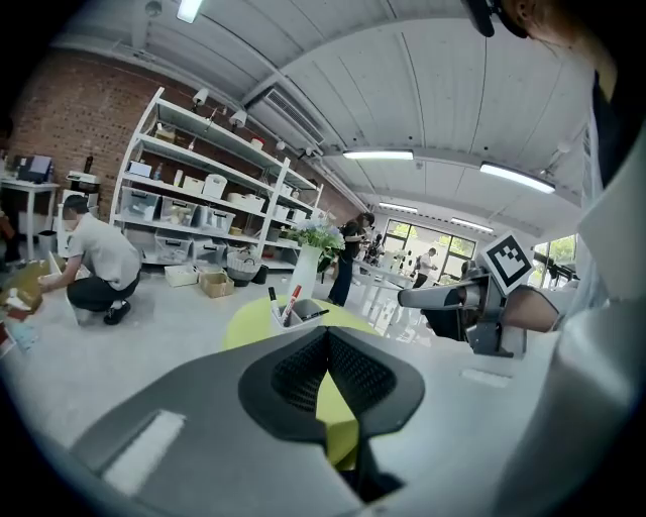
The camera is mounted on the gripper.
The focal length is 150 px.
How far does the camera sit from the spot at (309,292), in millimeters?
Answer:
I'd estimate 516 mm.
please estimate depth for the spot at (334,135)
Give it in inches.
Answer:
That's 84.6 in.
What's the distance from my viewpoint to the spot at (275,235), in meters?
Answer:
The spot at (275,235) sits about 2.423 m away.
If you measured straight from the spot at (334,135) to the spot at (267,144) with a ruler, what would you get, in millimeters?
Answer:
Somewhere around 1179 mm.
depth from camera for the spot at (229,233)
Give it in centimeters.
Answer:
It's 185.1 cm away.
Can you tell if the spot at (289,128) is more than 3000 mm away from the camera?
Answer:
No
